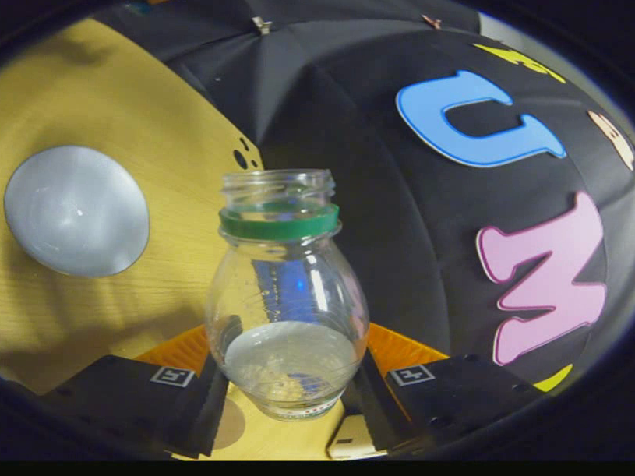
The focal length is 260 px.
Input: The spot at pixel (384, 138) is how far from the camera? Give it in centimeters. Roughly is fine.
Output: roughly 54 centimeters
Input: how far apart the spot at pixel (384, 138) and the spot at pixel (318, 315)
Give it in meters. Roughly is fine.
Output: roughly 0.56 meters
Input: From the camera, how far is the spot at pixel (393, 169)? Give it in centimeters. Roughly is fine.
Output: roughly 53 centimeters
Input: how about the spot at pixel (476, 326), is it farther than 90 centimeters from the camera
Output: no
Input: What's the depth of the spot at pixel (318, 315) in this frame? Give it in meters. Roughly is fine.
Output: roughly 0.08 meters
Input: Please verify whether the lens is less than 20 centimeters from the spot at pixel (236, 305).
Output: yes
